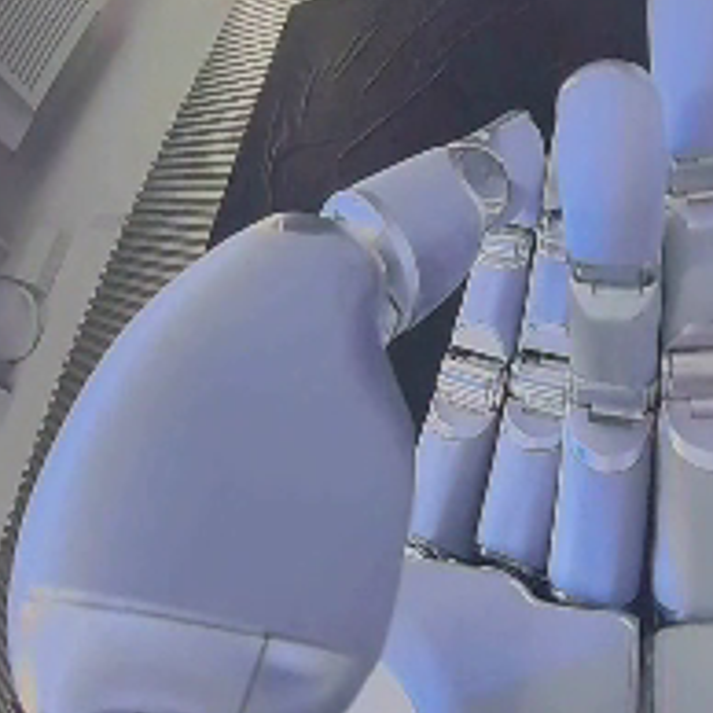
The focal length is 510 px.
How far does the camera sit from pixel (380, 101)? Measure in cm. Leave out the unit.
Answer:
99.1
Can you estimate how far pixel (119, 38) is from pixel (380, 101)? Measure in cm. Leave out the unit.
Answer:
139.1
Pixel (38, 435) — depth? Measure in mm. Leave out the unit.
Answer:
1128
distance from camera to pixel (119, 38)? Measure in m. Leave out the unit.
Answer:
1.729
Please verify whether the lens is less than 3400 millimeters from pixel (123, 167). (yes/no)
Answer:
yes
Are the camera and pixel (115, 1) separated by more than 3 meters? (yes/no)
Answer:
no
